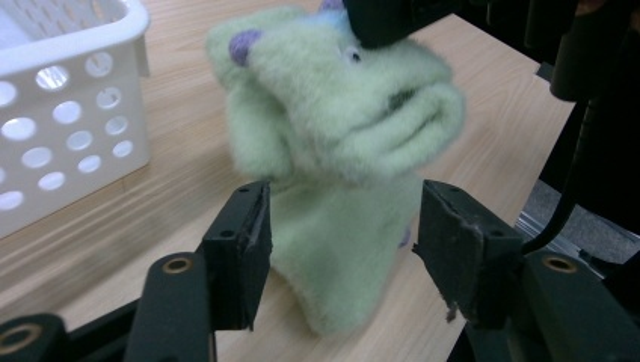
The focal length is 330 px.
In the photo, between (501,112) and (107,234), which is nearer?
(107,234)

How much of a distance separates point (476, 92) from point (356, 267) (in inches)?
9.77

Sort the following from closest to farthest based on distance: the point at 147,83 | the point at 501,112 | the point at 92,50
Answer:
the point at 92,50, the point at 147,83, the point at 501,112

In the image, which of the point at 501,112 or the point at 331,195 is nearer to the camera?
the point at 331,195

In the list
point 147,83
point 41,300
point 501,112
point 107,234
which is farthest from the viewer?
point 501,112

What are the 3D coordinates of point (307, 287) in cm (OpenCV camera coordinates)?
(-0.5, 4.3, 13.3)

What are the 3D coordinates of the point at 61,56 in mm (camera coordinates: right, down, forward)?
(-75, -36, 95)

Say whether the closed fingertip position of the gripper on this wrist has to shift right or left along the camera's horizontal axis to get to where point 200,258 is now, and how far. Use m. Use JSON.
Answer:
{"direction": "left", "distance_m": 0.035}

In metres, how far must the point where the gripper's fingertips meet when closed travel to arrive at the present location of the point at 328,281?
0.042

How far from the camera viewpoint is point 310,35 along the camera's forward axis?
0.111 m

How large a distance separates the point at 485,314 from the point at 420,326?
99mm

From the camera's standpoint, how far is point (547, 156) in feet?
0.910

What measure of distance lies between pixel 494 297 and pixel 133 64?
0.142 meters

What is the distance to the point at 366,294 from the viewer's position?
0.484 ft

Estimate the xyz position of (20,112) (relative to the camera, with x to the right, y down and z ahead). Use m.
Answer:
(-0.097, -0.022, 0.106)

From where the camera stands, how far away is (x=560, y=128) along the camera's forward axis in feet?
1.027

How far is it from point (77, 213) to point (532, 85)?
421mm

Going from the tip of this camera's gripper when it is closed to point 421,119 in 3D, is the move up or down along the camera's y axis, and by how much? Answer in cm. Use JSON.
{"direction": "up", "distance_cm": 2.9}

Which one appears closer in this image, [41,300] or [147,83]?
[41,300]

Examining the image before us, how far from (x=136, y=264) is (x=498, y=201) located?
0.731 feet

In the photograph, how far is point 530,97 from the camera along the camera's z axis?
338 millimetres

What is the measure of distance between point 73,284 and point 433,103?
0.159 meters

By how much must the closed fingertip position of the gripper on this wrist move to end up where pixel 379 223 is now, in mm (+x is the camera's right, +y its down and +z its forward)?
(19, 13, 47)

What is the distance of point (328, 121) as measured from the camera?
10.3 cm

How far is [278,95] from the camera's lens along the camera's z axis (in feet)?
0.369

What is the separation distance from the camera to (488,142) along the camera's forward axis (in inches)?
10.55

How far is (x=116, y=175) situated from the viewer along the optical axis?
0.160m
